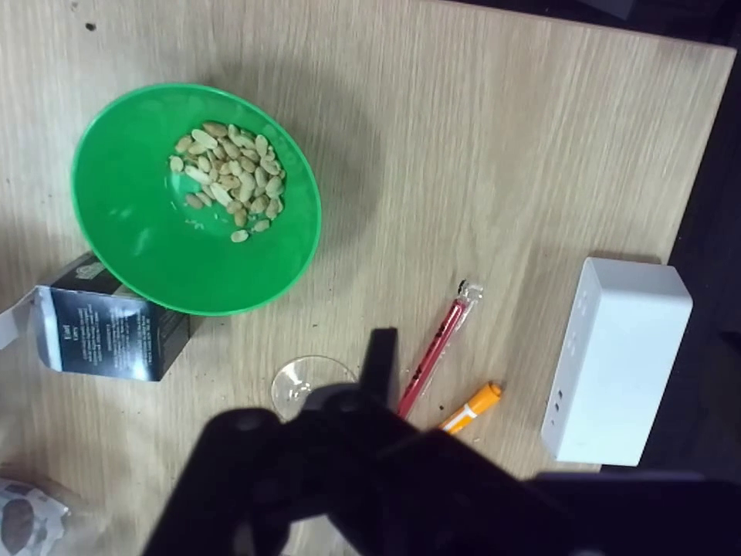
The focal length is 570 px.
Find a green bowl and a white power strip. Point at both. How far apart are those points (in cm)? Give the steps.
Green bowl: at (160, 240), depth ≈ 41.6 cm
White power strip: at (631, 311), depth ≈ 44.1 cm
Offset across the image ≈ 35.7 cm
Depth offset = 44.1 - 41.6 = 2.5 cm
Distance = √(offset across the image² + depth offset²) = √(35.7² + 2.5²) = 35.8 cm
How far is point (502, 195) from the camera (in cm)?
46.7
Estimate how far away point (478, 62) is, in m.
0.424
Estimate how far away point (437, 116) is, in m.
0.437
